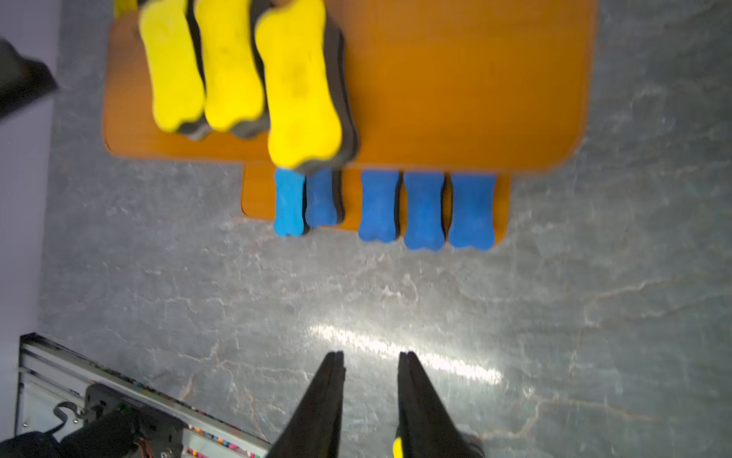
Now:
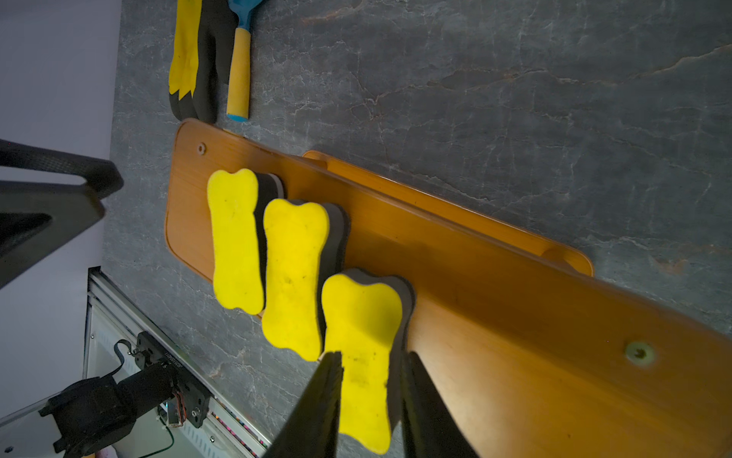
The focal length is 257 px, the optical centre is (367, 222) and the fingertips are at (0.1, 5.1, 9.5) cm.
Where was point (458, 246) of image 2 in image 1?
out of view
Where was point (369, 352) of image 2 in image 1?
[305, 56]
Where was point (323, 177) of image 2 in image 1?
out of view
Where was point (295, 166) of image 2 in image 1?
out of view
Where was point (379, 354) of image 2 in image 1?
[314, 51]
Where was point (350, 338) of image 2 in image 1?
[286, 56]
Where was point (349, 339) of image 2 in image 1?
[286, 57]
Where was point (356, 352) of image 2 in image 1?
[294, 66]
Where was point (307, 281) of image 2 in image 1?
[241, 36]
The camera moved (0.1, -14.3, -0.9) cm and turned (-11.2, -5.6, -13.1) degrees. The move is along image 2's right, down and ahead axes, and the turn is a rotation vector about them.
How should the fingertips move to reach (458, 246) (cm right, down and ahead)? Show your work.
In image 1: out of view, so can't triangulate
Depth: about 11.0 cm
Right of the camera = (x - centre x) * depth / focal length = (458 - 367) * 11.0 / 257 = 3.9 cm
Down from the camera = (y - centre y) * depth / focal length = (246 - 222) * 11.0 / 257 = 1.0 cm
Offset = (right, down, depth) - fingertips = (3.9, 1.0, 11.0) - (0.1, 5.1, 9.5) = (3.8, -4.1, 1.5) cm
Between the fingers? no
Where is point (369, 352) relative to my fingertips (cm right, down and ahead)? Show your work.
In image 1: (305, 56)
Lens distortion: small
Without the rotation = (305, 56) rotated by (11.2, 5.6, 13.1) degrees = (374, -33)
Parallax in y = -33 - 352 = -385 px
Pixels from centre = -33 - 222 = -255 px
Depth = (focal length * move down - pixels from centre * move ahead) / parallax = (257 * (-14.3) - (-255) * (-0.9)) / (-385) = (-3675.1 - 229.5) / (-385) = -3904.6 / (-385) = 10.1 cm
Right of the camera: about 0.1 cm
Down from the camera: about 4.8 cm
Offset = (right, down, depth) - fingertips = (0.1, 4.8, 10.1) - (0.1, 5.1, 9.5) = (0.0, -0.3, 0.6) cm
Between the fingers? maybe
